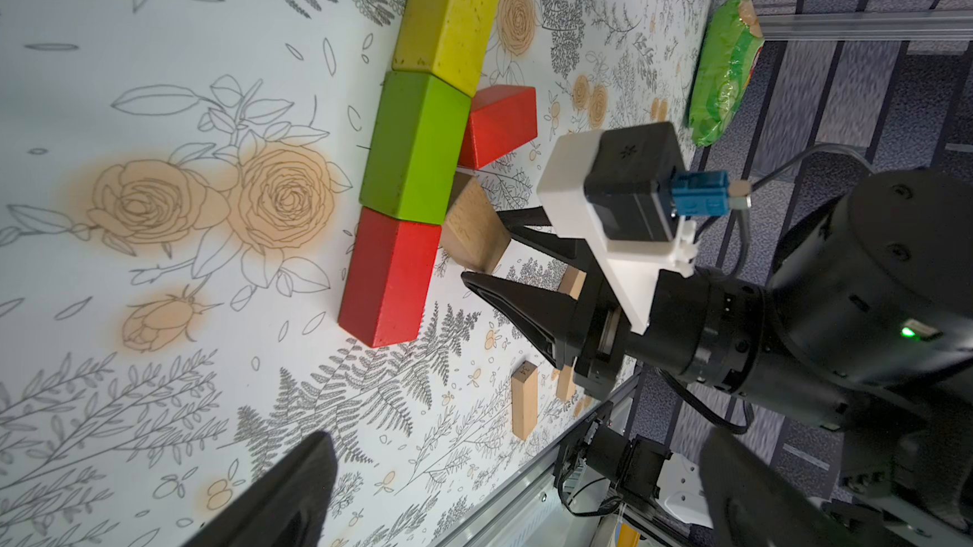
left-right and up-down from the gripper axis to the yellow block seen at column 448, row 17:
left: 2.7 centimeters, then up: 9.3 centimeters
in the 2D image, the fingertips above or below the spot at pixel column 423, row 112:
below
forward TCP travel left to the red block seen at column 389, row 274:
8.2 centimeters
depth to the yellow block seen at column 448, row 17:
16.1 centimeters
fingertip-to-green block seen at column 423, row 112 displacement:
left: 3.9 centimeters, then up: 5.8 centimeters, then forward: 10.6 centimeters
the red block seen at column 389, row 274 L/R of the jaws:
left
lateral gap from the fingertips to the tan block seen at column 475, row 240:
left: 2.1 centimeters
